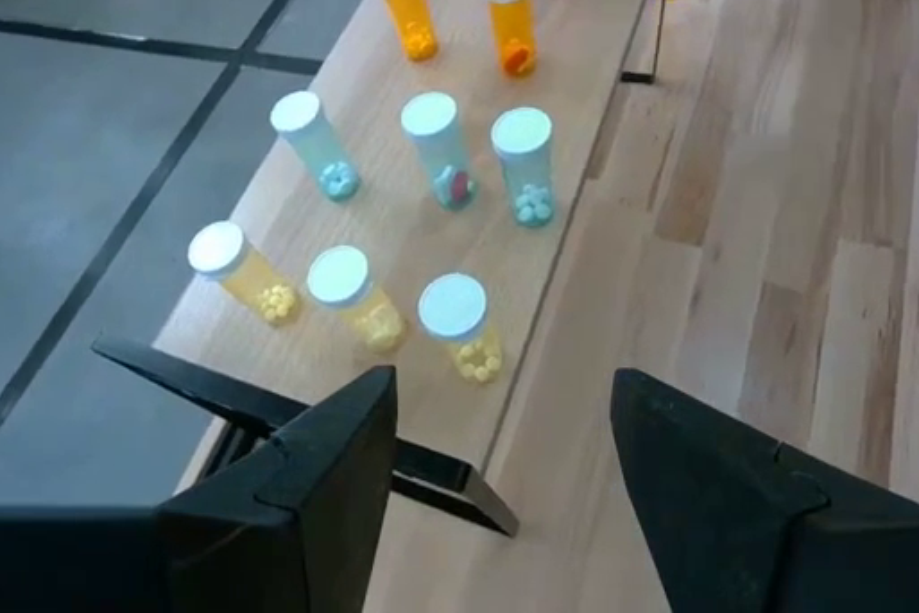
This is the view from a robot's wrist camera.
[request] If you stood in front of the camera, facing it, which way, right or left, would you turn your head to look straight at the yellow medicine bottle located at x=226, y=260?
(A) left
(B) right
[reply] (B)
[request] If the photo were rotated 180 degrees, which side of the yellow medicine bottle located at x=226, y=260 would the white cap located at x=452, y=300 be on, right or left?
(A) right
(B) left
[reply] (B)
